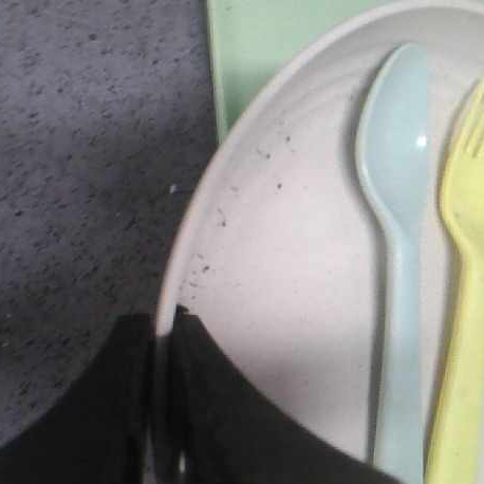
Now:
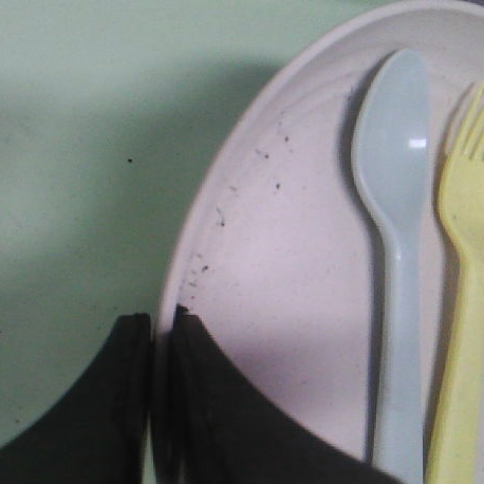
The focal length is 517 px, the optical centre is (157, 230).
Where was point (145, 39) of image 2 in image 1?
out of view
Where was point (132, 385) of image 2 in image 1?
on the gripper
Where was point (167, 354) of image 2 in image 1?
on the gripper
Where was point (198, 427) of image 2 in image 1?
on the gripper
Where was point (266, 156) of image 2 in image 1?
moved
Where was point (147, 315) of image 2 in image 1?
on the gripper
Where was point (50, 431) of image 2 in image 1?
on the gripper
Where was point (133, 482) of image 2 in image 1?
on the gripper
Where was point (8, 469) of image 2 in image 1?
on the gripper
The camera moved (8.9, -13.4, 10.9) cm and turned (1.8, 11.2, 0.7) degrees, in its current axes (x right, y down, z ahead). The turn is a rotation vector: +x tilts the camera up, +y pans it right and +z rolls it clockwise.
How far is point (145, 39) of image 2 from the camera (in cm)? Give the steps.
Match in image 1: out of view, so can't triangulate
Estimated depth ≈ 23.0 cm
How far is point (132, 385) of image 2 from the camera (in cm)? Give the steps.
Match in image 1: it moves with the camera, so can't triangulate
Estimated depth ≈ 8.8 cm
